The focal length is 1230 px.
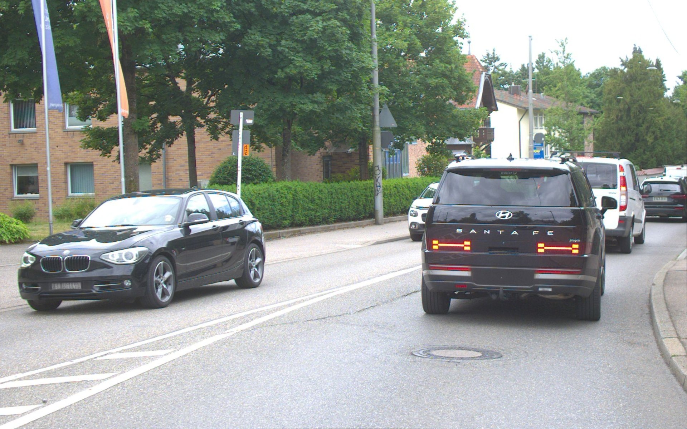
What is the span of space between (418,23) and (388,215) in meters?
12.6

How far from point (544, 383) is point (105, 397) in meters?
3.33

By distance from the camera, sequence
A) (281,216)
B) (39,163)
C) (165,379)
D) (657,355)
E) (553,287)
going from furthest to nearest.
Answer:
(39,163), (281,216), (553,287), (657,355), (165,379)

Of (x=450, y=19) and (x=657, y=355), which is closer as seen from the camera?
(x=657, y=355)

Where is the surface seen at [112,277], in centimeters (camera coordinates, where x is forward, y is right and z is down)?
(1439, -269, 78)

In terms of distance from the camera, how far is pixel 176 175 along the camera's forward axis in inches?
2102

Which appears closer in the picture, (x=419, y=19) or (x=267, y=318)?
(x=267, y=318)

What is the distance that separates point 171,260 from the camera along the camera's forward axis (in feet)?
47.7

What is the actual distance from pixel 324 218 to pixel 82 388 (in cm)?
2639

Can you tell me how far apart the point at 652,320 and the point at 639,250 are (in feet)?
35.9

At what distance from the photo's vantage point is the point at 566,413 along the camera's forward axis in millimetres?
8246

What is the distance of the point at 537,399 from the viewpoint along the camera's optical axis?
868 cm

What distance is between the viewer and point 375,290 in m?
16.2

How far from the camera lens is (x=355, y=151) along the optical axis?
5642 centimetres

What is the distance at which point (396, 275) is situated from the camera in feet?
61.1

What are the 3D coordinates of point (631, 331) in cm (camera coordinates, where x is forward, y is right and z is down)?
(1252, 297, 123)

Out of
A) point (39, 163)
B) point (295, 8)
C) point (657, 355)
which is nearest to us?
point (657, 355)

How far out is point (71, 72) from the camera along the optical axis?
3365 centimetres

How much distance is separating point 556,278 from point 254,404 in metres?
4.47

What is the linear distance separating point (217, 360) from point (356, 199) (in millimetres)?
27655

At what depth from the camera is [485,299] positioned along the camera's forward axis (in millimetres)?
12825

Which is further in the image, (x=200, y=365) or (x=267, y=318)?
(x=267, y=318)

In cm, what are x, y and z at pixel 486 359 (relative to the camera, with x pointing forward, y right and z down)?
(1050, 124, 127)
